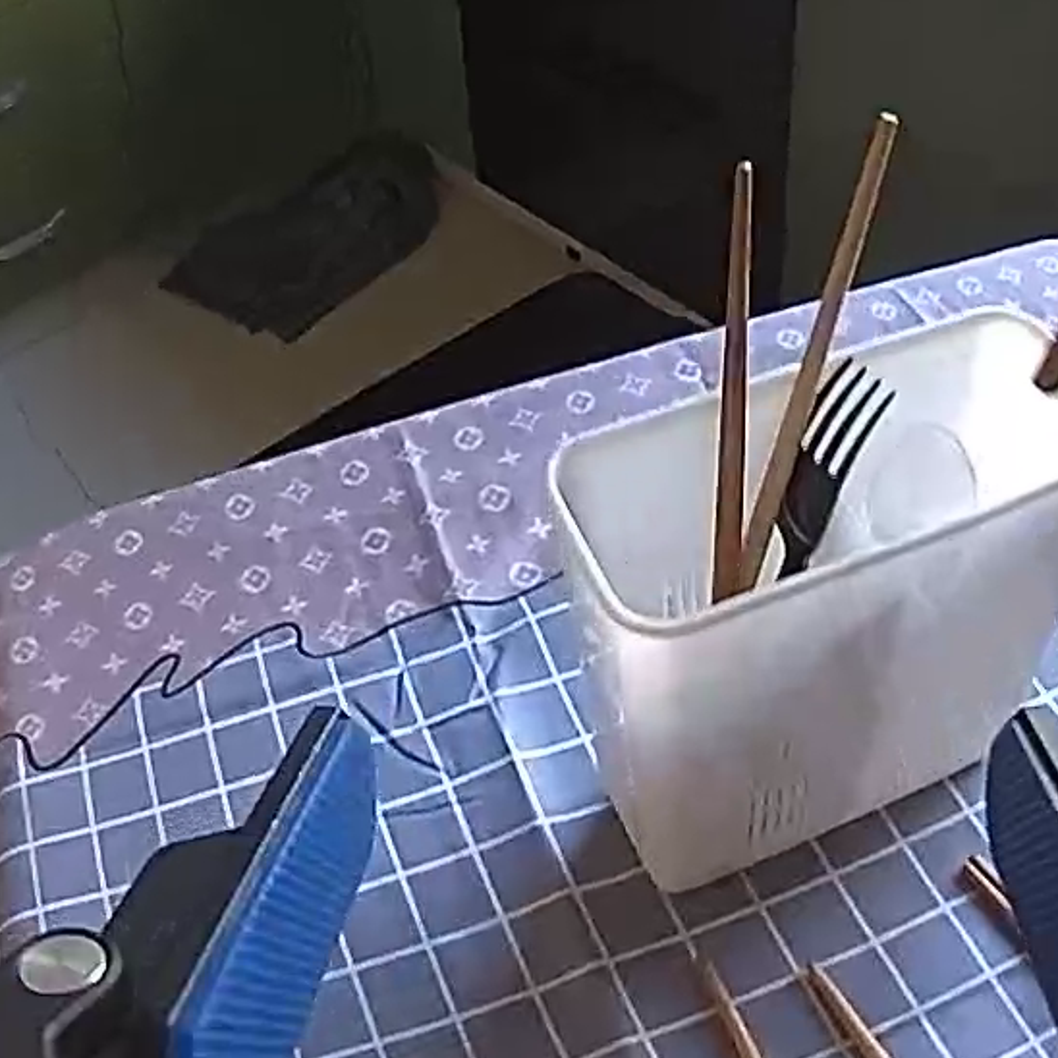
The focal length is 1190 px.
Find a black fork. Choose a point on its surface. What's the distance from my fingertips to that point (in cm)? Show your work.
Where the fingertips would meet: pixel (674, 748), depth ≈ 13.1 cm
Black fork: pixel (854, 398), depth ≈ 30.7 cm
Ahead = object depth - fingertip depth = 30.7 - 13.1 = 17.6 cm
Right of the fingertips ≈ 4.7 cm
Down from the fingertips ≈ -4.5 cm
Total distance = √(ahead² + right² + down²) = √(17.6² + 4.7² + (-4.5)²) = 18.8 cm
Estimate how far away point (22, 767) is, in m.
0.390
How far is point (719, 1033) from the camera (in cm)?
33.0
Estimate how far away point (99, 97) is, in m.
1.529
